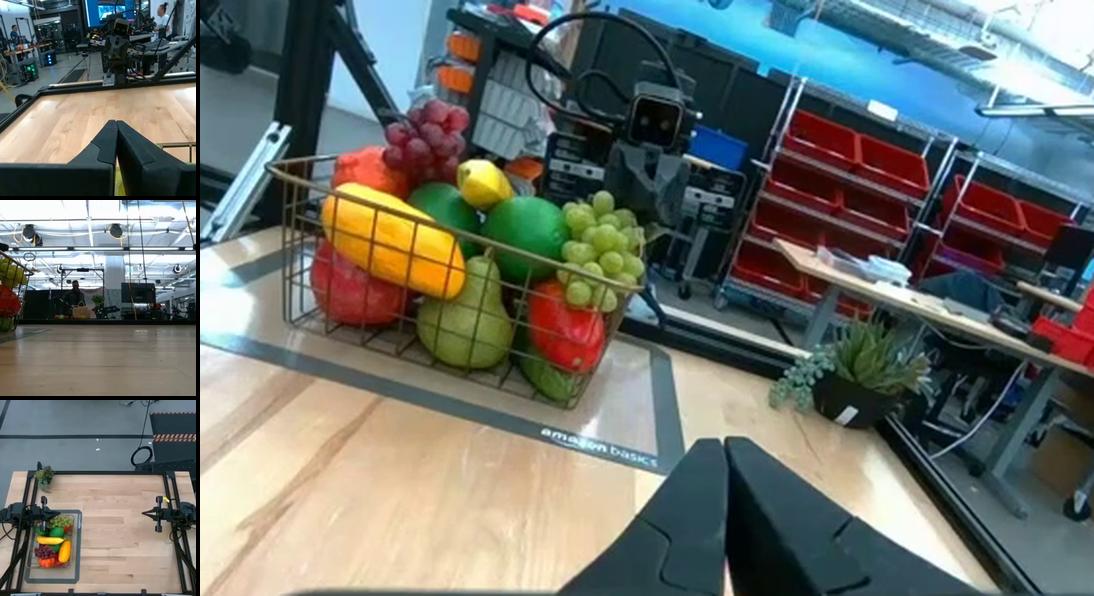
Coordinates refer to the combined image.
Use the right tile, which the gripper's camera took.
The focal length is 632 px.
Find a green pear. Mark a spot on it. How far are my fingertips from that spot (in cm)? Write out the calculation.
Where the fingertips would meet: pixel (719, 462), depth ≈ 10.9 cm
Green pear: pixel (469, 320), depth ≈ 49.1 cm
Forward = object depth - fingertip depth = 49.1 - 10.9 = 38.2 cm
Right of the fingertips ≈ -15.7 cm
Down from the fingertips ≈ -4.5 cm
Total distance = sqrt(forward^2 + right^2 + down^2) = sqrt(38.2^2 + (-15.7)^2 + (-4.5)^2) = 41.5 cm
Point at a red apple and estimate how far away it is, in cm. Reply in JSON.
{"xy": [569, 320], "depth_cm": 49.8}
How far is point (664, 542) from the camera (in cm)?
6.7
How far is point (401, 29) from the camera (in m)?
4.863
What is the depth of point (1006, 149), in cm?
487.7
